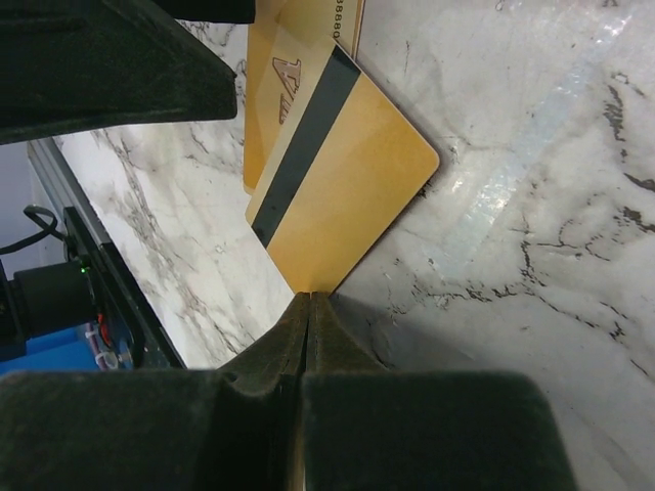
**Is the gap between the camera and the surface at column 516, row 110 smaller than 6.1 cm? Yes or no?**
no

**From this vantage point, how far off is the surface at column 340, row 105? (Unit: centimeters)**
12.3 cm

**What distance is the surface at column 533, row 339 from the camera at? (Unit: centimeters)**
9.7 cm

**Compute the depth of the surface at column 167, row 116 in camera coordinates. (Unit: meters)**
0.101 m

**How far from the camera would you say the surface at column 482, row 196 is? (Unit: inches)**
3.9 in

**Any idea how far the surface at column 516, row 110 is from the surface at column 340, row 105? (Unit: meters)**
0.053 m

